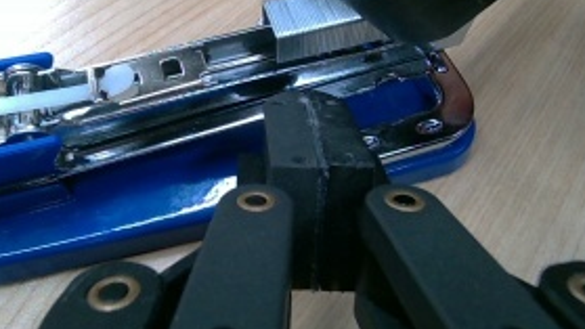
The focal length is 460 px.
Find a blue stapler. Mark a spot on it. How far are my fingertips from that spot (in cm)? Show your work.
Where the fingertips would meet: pixel (296, 132), depth: about 11.2 cm
Blue stapler: pixel (78, 160), depth: about 9.7 cm
Forward = object depth - fingertip depth = 9.7 - 11.2 = -1.5 cm
Right of the fingertips: about -4.8 cm
Down from the fingertips: about 0.6 cm
Straight-line distance = sqrt(forward^2 + right^2 + down^2) = sqrt((-1.5)^2 + (-4.8)^2 + 0.6^2) = 5.1 cm
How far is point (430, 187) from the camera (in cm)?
12.2
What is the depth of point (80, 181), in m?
0.105
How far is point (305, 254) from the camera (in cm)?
6.6
